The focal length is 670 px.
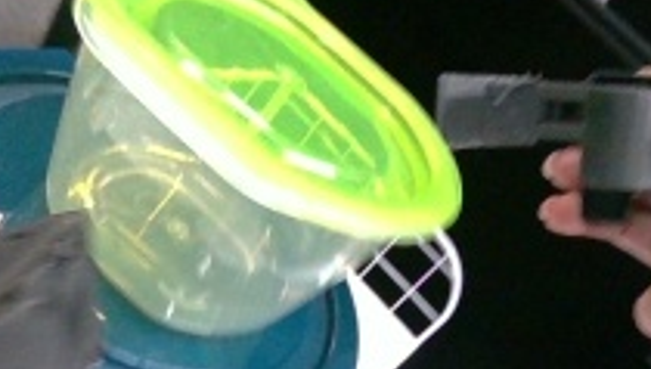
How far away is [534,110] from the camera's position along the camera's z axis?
23.5 centimetres

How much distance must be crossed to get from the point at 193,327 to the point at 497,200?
1074 millimetres

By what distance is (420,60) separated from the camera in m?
1.242

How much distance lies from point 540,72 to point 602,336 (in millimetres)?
456

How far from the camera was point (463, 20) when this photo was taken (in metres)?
1.192

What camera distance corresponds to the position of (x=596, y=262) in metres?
1.116

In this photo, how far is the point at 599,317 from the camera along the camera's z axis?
112.3 cm

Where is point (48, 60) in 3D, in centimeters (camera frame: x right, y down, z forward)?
(-9.0, -4.0, 21.8)

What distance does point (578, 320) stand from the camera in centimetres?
114.1

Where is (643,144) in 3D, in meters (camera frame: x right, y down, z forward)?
(0.070, -0.009, 0.150)

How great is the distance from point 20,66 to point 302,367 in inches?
4.95

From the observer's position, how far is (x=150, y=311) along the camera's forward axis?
0.537 feet

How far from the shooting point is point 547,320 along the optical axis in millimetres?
1166

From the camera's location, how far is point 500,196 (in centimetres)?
118.5

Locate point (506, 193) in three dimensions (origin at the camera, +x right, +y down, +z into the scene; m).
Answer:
(0.316, 0.018, 1.177)

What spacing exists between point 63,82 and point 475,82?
0.135 m
